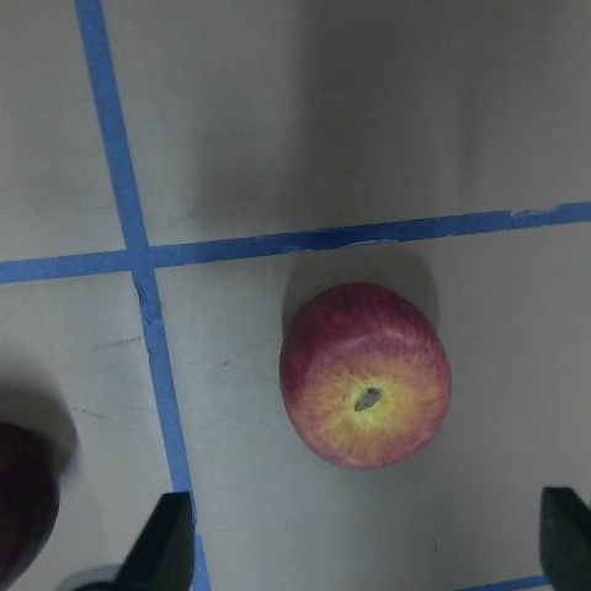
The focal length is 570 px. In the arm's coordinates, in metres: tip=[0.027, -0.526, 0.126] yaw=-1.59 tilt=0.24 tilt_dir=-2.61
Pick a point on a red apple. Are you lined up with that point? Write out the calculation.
Red apple: pixel (366, 382)
Spot straight below the gripper: (329, 392)
Gap right in the image ≈ 0.015 m
Gap up in the image ≈ 0.003 m
Image right, in the arm's axes = (cos(yaw), sin(yaw)) = (cos(-1.59), sin(-1.59)) = (-0.019, -1.000)
Image up, in the arm's axes = (-sin(yaw), cos(yaw)) = (1.000, -0.019)
Move = gap right × image right + gap up × image up = 0.015 × (-0.019, -1.000) + 0.003 × (1.000, -0.019) = (0.003, -0.015) m
New position = tip + move = (0.027, -0.526) + (0.003, -0.015) = (0.030, -0.541) m
Distance to move = √(0.003² + (-0.015)²) = 0.015 m
Lined up (within 0.02 m)? 0.015 < 0.02, so yes
